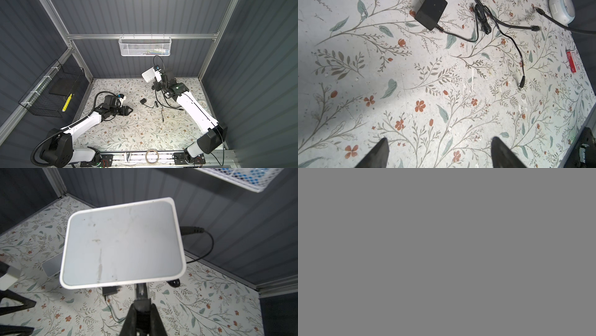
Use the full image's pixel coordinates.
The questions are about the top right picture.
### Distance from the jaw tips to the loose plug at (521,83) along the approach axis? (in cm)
19.6

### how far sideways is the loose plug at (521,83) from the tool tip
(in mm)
right 190

